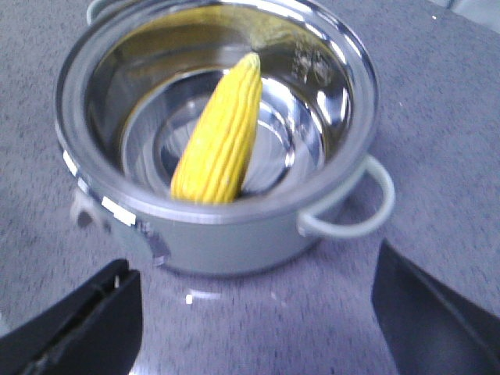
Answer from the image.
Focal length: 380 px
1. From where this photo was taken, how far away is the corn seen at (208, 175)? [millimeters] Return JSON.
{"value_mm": 292}
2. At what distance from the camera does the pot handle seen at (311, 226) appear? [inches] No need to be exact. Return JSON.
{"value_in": 10}
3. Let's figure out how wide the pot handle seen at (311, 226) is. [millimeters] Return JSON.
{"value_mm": 34}
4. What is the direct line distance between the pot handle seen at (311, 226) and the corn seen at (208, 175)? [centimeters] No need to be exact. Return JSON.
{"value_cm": 9}
